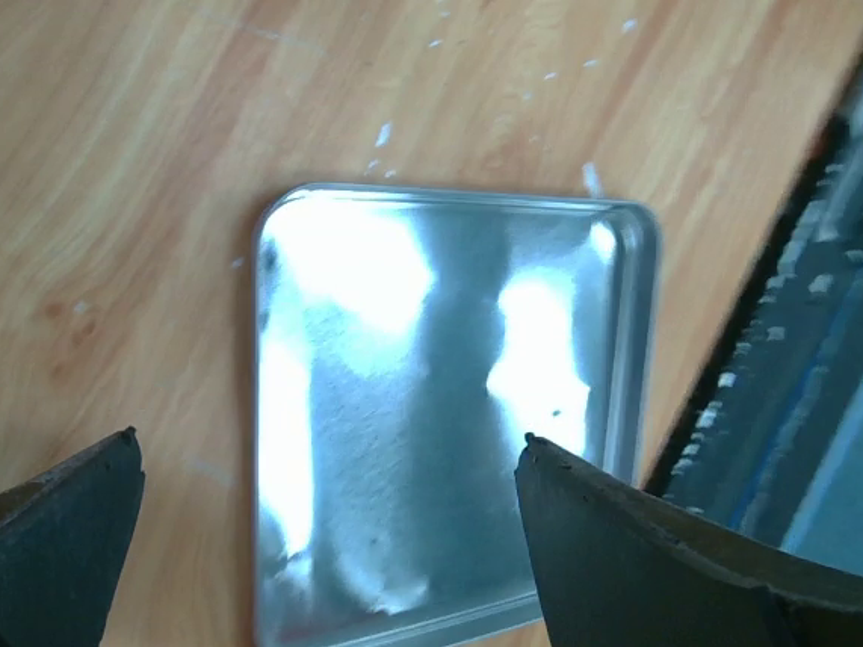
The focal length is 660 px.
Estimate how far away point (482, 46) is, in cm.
24.1
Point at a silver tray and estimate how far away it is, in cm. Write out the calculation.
Position in the image: (454, 303)
Edges: (455, 644), (457, 190)
Apparent size = sqrt((457 - 455)**2 + (644 - 190)**2) = 454 px
Physical size ~ 19.2 cm
Depth = focal length * physical size / apparent size = 660 * 19.2 / 454 = 27.9 cm
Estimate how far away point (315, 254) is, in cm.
22.7
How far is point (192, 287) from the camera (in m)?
0.21
